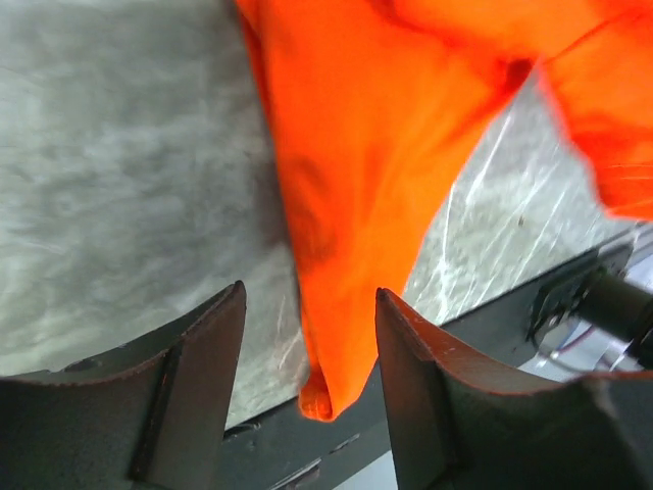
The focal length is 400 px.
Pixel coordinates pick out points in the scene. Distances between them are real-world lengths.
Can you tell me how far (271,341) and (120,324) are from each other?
78 millimetres

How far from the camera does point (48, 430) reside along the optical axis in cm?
5.0

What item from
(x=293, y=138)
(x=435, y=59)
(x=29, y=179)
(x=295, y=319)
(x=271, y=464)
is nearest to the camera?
(x=29, y=179)

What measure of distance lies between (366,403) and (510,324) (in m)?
0.18

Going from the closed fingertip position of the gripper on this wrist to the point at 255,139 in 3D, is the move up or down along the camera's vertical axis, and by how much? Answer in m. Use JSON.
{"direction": "up", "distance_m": 0.060}

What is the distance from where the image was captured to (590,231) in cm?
40.4

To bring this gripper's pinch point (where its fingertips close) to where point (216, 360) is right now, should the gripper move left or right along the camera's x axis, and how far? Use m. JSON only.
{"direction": "left", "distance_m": 0.024}

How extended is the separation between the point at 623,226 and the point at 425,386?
19.94 inches

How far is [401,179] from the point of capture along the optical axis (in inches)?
7.64

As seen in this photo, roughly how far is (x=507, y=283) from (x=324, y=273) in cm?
22.8

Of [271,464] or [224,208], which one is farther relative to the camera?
[271,464]

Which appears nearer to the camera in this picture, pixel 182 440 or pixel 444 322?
pixel 182 440

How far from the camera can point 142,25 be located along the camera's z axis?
4.68 inches

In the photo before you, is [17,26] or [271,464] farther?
[271,464]

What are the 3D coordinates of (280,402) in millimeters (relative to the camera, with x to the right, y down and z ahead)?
(-27, 93, 240)

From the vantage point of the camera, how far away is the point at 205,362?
0.10m

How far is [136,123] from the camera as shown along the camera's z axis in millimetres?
130

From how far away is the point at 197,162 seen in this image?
0.482ft

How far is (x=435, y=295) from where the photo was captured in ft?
0.94

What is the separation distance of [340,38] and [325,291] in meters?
0.11

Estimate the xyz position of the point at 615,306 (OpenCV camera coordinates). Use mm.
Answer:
(299, 61, 407)

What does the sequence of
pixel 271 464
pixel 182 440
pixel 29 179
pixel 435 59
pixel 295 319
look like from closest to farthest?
pixel 182 440, pixel 29 179, pixel 435 59, pixel 295 319, pixel 271 464

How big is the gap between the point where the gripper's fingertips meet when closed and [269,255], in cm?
4.3

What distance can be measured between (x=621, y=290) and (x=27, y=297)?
1.623 ft

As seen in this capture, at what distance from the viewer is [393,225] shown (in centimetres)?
20.4

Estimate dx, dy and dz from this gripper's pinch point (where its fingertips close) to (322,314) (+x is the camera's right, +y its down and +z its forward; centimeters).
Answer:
(0.5, 1.5, 4.4)

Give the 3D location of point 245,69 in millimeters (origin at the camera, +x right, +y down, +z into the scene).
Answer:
(-28, -63, 142)
